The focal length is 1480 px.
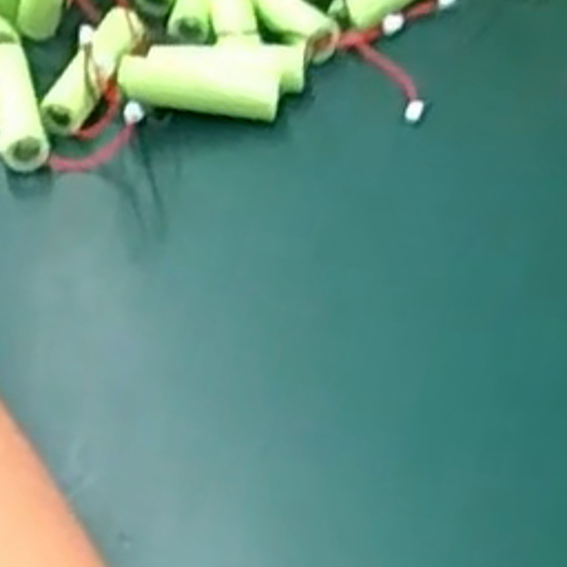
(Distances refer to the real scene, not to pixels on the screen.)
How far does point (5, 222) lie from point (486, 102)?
152 mm

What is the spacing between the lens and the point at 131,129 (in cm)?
43.9

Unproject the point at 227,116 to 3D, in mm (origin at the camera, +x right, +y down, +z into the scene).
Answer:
(-18, -52, 463)

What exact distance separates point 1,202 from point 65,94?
0.039 meters

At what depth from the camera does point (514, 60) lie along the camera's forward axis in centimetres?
47.5

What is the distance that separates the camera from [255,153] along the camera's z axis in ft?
1.489

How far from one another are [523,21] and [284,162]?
0.103 metres

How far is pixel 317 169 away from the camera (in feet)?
1.465

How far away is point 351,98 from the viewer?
0.466 m

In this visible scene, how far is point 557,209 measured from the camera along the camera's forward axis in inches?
16.63

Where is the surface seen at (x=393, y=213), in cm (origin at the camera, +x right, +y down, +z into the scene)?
(3.1, -2.0, 42.8)

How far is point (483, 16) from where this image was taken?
1.633 ft

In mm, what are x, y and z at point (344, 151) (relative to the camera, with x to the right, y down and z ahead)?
(18, -40, 448)

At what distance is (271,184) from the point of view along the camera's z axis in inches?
17.38

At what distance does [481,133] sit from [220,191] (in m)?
0.081

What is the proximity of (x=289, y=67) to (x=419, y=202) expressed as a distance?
6.4 cm

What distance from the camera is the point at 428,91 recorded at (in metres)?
0.466
